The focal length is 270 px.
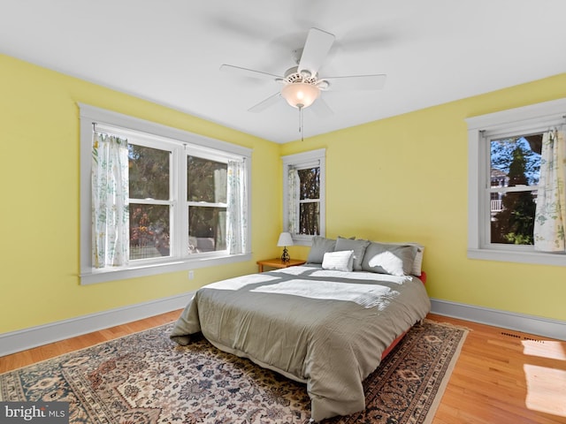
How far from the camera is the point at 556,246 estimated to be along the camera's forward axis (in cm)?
257

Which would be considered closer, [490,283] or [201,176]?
[490,283]

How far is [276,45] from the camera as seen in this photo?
7.07 feet

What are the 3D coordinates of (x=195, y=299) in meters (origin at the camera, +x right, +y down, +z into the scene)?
(-0.81, 0.81, 2.53)

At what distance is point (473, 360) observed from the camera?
221 cm

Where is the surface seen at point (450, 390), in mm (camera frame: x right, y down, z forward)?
(1130, 1208, 1845)

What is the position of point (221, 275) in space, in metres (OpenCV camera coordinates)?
(-0.90, 0.93, 4.02)

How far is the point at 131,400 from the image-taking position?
174cm

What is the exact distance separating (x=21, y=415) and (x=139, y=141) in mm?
2632

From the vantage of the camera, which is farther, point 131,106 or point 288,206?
point 288,206

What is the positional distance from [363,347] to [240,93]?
266 centimetres

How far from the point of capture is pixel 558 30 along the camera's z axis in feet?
6.51

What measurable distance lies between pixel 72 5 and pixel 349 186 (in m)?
3.43

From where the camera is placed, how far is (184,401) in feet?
5.72

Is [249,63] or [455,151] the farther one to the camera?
[455,151]

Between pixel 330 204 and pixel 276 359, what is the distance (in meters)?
2.78

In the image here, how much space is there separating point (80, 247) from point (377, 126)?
381 centimetres

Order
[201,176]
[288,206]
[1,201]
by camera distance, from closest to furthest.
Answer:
[1,201], [201,176], [288,206]

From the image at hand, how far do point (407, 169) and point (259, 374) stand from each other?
2909 mm

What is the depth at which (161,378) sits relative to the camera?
198 centimetres

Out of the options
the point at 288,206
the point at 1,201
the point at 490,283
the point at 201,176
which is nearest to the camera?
the point at 1,201

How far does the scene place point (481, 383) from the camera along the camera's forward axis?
191cm

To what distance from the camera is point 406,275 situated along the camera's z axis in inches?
117
